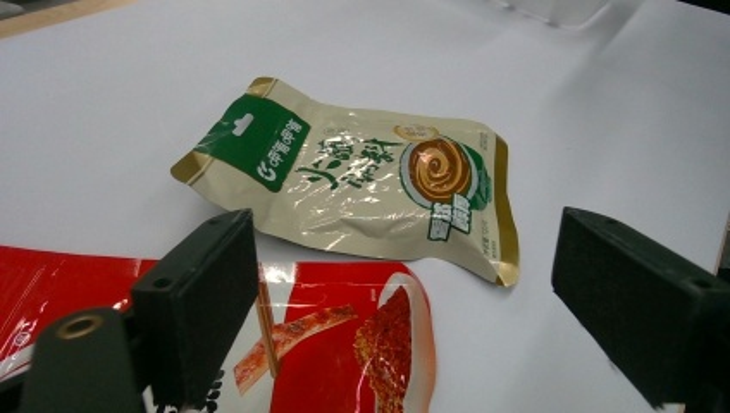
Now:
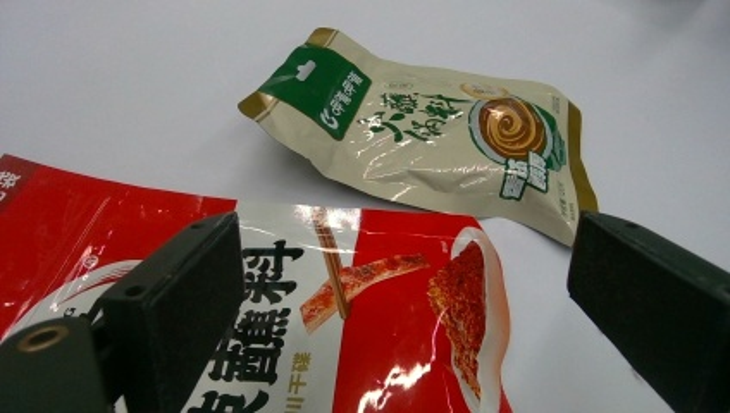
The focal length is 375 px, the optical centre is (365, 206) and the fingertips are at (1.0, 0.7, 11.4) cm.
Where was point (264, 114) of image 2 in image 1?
[197, 176]
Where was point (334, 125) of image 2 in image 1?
[272, 177]
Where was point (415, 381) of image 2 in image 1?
out of view
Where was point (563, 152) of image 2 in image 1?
[489, 189]
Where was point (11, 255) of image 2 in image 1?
out of view
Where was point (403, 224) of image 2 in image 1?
[335, 274]
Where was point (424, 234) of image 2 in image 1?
[355, 283]
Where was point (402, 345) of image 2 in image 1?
[327, 400]
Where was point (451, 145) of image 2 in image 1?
[383, 191]
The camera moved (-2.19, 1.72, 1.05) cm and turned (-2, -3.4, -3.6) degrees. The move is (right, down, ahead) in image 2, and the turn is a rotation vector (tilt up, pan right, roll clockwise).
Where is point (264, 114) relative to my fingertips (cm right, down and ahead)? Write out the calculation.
Match in image 1: (197, 176)
Lens distortion: small
With the camera's turn undone = (197, 176) rotated by (2, 3.4, 3.6) degrees = (225, 154)
Shift in y = 154 - 114 = 40 px
Pixels from centre = 154 - 206 = -52 px
Depth = (focal length * move down - pixels from centre * move ahead) / shift = (375 * 1.72 - (-52) * 1.05) / 40 = (645 - (-54.6)) / 40 = 699.6 / 40 = 17.5 cm
Right of the camera = (x - centre x) * depth / focal length = (264 - 365) * 17.5 / 375 = -4.7 cm
Down from the camera = (y - centre y) * depth / focal length = (114 - 206) * 17.5 / 375 = -4.3 cm
From the fingertips = (right, down, depth) - fingertips = (-4.7, -4.3, 17.5) - (1.0, 0.7, 11.4) = (-5.7, -5.0, 6.1) cm
Is that point where the fingertips would close? no
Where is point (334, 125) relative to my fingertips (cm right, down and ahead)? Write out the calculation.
Match in image 1: (272, 177)
Lens distortion: small
With the camera's turn undone = (272, 177) rotated by (2, 3.4, 3.6) degrees = (297, 159)
Shift in x = 297 - 334 = -37 px
Pixels from centre = 297 - 365 = -68 px
Depth = (focal length * move right - pixels from centre * move ahead) / shift = (375 * (-2.19) - (-68) * 1.05) / (-37) = (-821.25 - (-71.4)) / (-37) = -749.85 / (-37) = 20.3 cm
Right of the camera = (x - centre x) * depth / focal length = (334 - 365) * 20.3 / 375 = -1.7 cm
Down from the camera = (y - centre y) * depth / focal length = (125 - 206) * 20.3 / 375 = -4.4 cm
From the fingertips = (right, down, depth) - fingertips = (-1.7, -4.4, 20.3) - (1.0, 0.7, 11.4) = (-2.7, -5.1, 8.9) cm
Is that point where the fingertips would close? no
